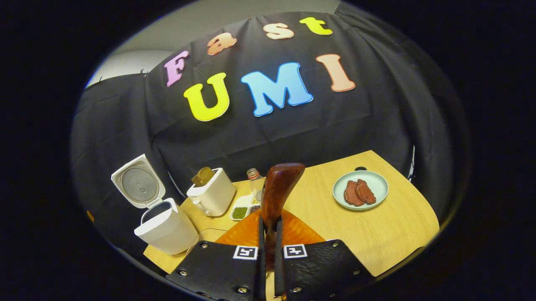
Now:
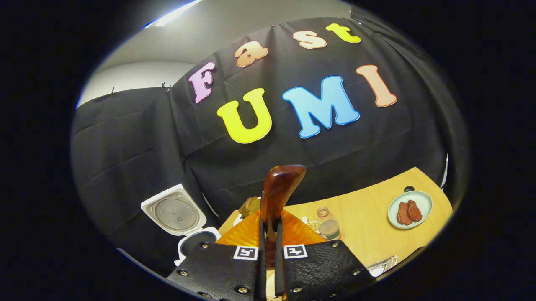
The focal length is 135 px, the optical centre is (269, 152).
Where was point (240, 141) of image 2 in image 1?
[201, 119]
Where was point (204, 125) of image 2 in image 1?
[172, 106]
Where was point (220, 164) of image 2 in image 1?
[183, 142]
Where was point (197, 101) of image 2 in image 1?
[168, 85]
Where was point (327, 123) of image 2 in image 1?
[280, 103]
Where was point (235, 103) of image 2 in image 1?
[200, 85]
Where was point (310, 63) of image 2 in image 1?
[272, 51]
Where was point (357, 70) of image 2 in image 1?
[318, 58]
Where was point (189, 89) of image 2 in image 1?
[163, 74]
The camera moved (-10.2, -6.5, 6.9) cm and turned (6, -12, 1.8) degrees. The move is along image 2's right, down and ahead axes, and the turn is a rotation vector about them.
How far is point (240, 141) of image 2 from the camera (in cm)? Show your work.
Match in image 1: (201, 119)
Lens distortion: too large to triangulate
Depth by eye ≈ 79.7 cm
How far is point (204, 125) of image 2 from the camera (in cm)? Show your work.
Match in image 1: (172, 106)
Lens distortion: too large to triangulate
Depth by eye ≈ 84.8 cm
